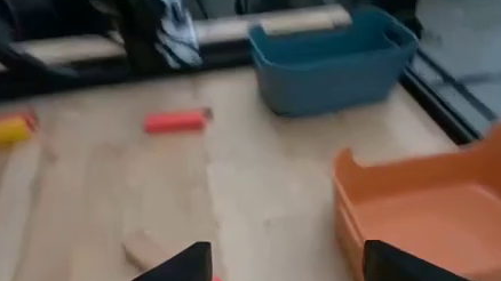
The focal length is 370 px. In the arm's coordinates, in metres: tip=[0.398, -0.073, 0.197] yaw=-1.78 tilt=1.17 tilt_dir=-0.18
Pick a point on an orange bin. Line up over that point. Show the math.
Orange bin: at (471, 207)
Where the gripper would land: below the image
Gap right in the image ≈ 0.195 m
Gap up in the image ≈ 0.191 m
Image right, in the arm's axes = (cos(yaw), sin(yaw)) = (cos(-1.78), sin(-1.78)) = (-0.208, -0.978)
Image up, in the arm's axes = (-sin(yaw), cos(yaw)) = (0.978, -0.208)
Move = gap right × image right + gap up × image up = 0.195 × (-0.208, -0.978) + 0.191 × (0.978, -0.208) = (0.146, -0.230) m
Target = tip + move = (0.398, -0.073) + (0.146, -0.230) = (0.544, -0.303) m
Length of the move = √(0.146² + (-0.230)²) = 0.272 m
Lined up before the move (within 0.02 m)? 0.272 ≥ 0.02, so no
